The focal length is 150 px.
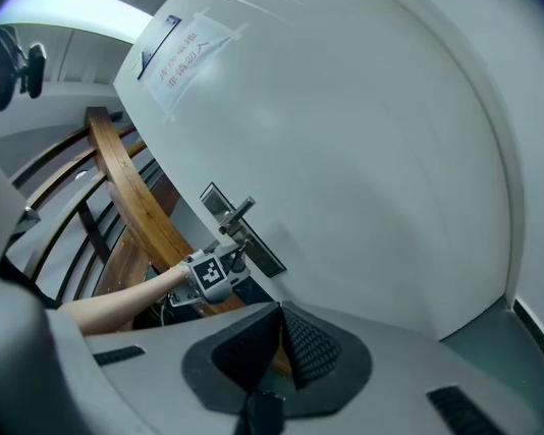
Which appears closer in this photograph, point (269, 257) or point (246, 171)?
point (246, 171)

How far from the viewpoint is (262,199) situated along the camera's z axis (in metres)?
0.41

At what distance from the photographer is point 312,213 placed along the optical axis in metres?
0.38

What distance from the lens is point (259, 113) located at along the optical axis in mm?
342

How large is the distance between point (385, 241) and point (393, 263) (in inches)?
3.07

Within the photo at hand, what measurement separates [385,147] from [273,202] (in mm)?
300

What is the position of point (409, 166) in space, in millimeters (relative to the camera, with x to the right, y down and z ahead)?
(313, -124, 275)

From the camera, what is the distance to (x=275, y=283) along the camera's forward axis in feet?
1.59

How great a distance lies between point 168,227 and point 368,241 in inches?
33.45

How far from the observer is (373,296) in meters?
0.39

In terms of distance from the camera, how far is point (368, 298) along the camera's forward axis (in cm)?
40.1

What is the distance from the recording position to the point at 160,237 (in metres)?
0.64

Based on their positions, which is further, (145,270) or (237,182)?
(145,270)

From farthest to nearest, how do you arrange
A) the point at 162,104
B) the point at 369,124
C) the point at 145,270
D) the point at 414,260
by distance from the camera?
the point at 145,270
the point at 162,104
the point at 414,260
the point at 369,124

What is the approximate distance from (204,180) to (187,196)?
9.0 centimetres

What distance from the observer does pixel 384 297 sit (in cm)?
38.3

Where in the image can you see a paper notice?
(180,58)

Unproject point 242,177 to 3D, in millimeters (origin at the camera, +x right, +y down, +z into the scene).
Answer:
(-77, -106, 404)
